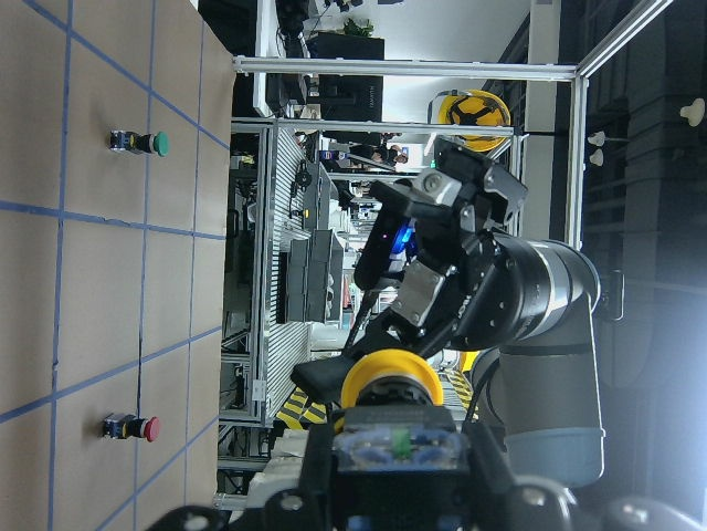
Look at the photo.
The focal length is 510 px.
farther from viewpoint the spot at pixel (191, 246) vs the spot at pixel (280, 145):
the spot at pixel (280, 145)
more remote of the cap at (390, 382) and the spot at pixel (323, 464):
the cap at (390, 382)
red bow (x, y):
no red bow in this image
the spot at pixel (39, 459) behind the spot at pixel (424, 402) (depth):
47.7 centimeters
